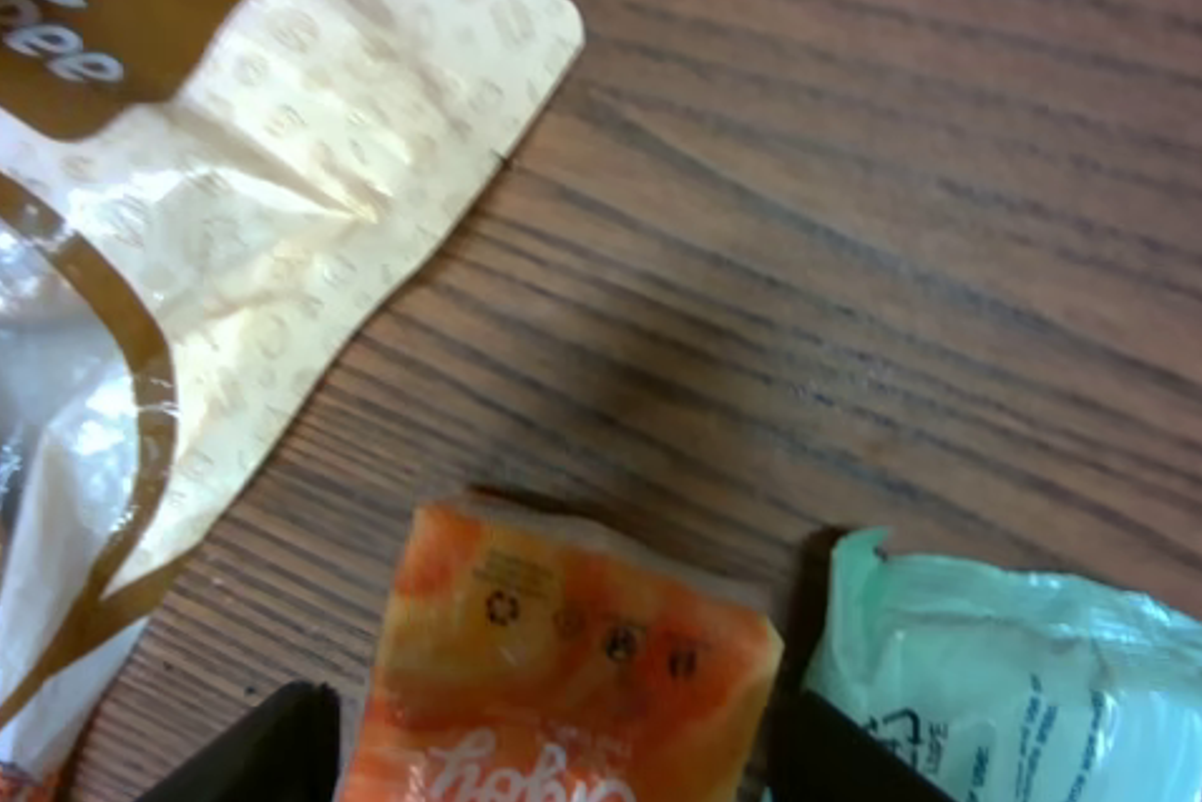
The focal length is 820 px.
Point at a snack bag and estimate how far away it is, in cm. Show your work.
Location: (574, 677)
Opposite edges: (374, 682), (739, 775)
Size in the image = √((739 - 374)² + (775 - 682)²) = 377 px
Real size ≈ 4.9 cm
Distance = focal length · real size / size in the image = 820 · 4.9 / 377 = 10.7 cm
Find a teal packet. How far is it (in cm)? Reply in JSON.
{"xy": [1160, 760], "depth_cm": 10.2}
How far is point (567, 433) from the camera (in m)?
0.13
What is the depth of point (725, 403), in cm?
12.7
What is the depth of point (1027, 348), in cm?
12.1
